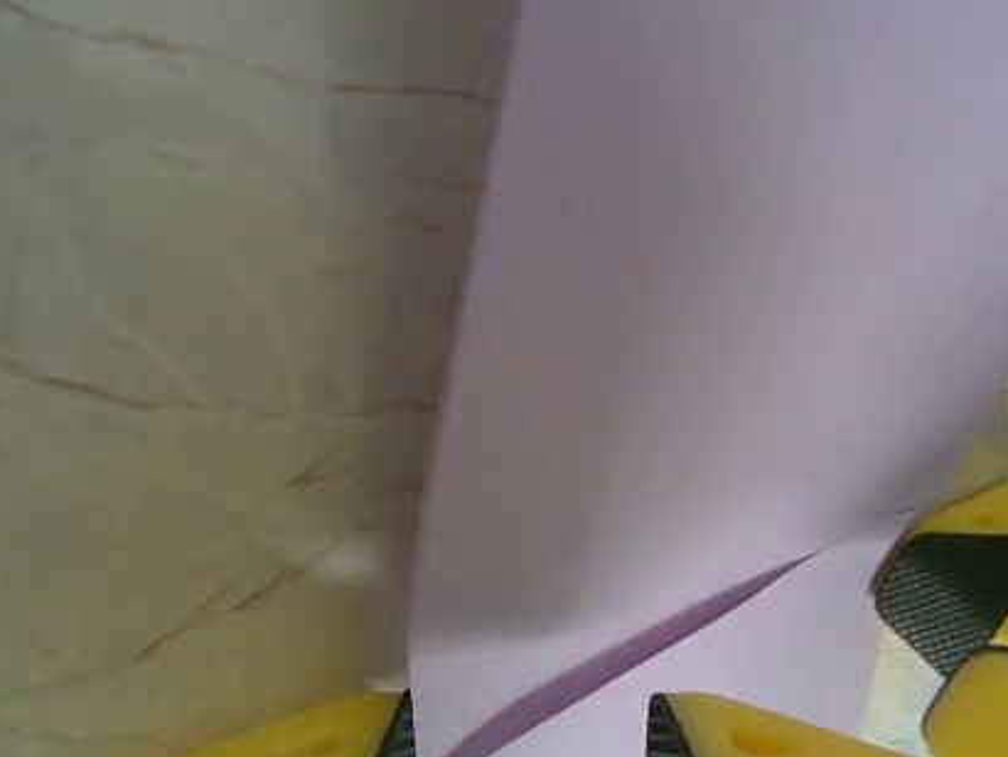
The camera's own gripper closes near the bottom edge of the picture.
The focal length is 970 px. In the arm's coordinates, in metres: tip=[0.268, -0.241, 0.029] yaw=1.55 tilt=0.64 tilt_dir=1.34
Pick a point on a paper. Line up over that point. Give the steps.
Paper: pixel (854, 35)
Where the gripper would land: (464, 659)
Offset right in the picture ≈ 0.045 m
Offset up in the picture ≈ 0.058 m
Picture right, in the arm's axes = (cos(yaw), sin(yaw)) = (cos(1.55), sin(1.55)) = (0.021, 1.000)
Picture up, in the arm's axes = (-sin(yaw), cos(yaw)) = (-1.000, 0.021)
Move = offset right · picture right + offset up · picture up = 0.045 · (0.021, 1.000) + 0.058 · (-1.000, 0.021) = (-0.057, 0.046) m
Goal = tip + move = (0.268, -0.241) + (-0.057, 0.046) = (0.211, -0.195) m
Length of the move = √((-0.057)² + 0.046²) = 0.073 m
Lined up before the move (within 0.02 m)? 0.073 ≥ 0.02, so no
